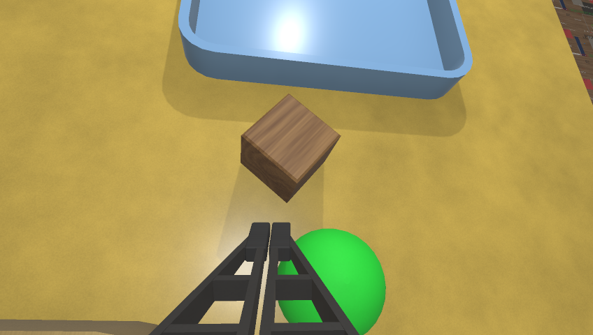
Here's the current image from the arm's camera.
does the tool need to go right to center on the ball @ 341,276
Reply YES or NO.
YES

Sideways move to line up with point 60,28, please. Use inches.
Estimate: 6.2 inches left.

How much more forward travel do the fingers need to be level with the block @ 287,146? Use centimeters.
Approx. 2.8 centimeters.

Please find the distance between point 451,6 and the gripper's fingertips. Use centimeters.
Approximately 25.2 centimeters.

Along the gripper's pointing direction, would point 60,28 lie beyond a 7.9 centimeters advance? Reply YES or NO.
YES

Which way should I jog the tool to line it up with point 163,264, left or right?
Left, judging by the image.

